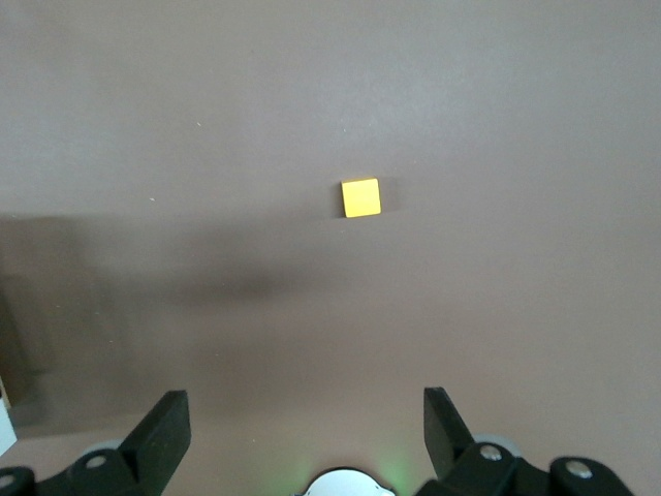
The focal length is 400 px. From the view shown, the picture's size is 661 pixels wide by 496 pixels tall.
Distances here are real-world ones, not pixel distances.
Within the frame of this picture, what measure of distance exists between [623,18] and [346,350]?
0.634 m

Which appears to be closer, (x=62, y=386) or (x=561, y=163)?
(x=561, y=163)

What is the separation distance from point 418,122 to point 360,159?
0.100 metres

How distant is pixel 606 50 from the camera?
561mm

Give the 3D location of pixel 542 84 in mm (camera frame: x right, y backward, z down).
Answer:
(303, -572, -239)

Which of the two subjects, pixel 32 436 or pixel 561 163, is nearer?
pixel 561 163

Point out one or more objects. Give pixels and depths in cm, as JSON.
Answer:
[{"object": "block", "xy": [360, 197], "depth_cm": 58.5}]

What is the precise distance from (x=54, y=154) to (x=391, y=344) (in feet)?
1.995

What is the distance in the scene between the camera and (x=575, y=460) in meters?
0.098

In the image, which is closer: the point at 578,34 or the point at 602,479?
the point at 602,479

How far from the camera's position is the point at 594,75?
569 millimetres

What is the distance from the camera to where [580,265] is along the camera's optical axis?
2.087 feet

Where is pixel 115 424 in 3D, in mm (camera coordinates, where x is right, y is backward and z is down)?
(-392, -712, 314)

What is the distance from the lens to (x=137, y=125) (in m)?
0.590

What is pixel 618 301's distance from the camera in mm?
651

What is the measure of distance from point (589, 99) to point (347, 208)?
0.386 m

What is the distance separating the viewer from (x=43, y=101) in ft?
1.911

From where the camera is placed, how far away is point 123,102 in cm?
58.2
